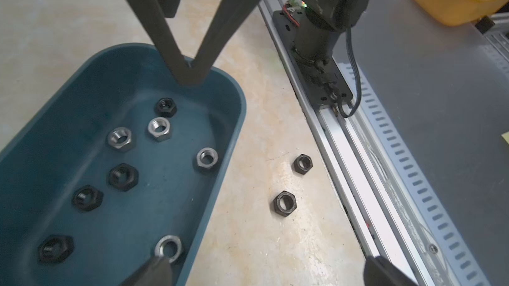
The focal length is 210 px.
Q: The silver nut located at (167, 247) closer than 40 cm to the fingertips?
A: yep
